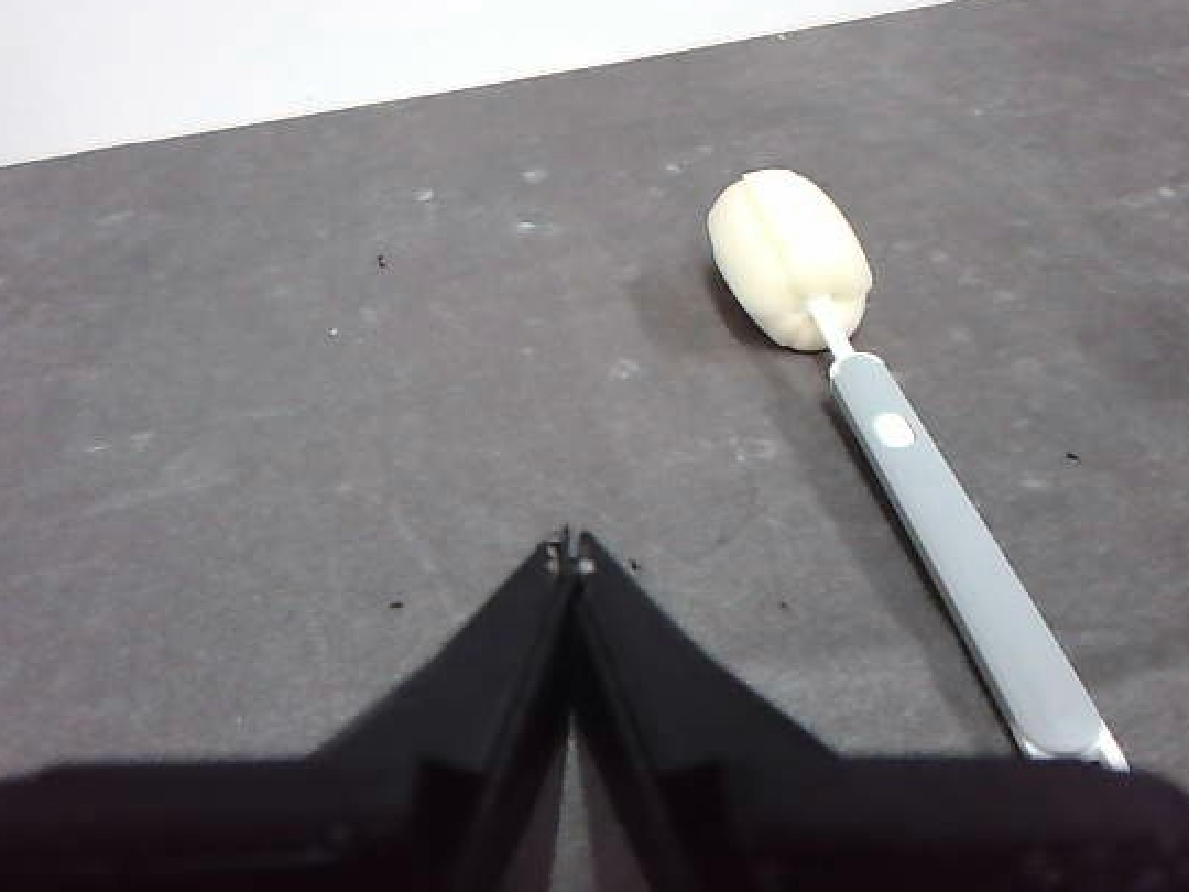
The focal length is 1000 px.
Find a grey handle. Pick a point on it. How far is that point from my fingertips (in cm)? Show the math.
Where the fingertips would meet: at (568, 566), depth ≈ 13.3 cm
Grey handle: at (1040, 692), depth ≈ 23.4 cm
Forward = object depth - fingertip depth = 23.4 - 13.3 = 10.1 cm
Right of the fingertips ≈ 11.0 cm
Down from the fingertips ≈ 5.0 cm
Distance = √(forward² + right² + down²) = √(10.1² + 11.0² + 5.0²) = 15.7 cm
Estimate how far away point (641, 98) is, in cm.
68.4
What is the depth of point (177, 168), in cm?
67.0
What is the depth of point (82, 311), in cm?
50.2
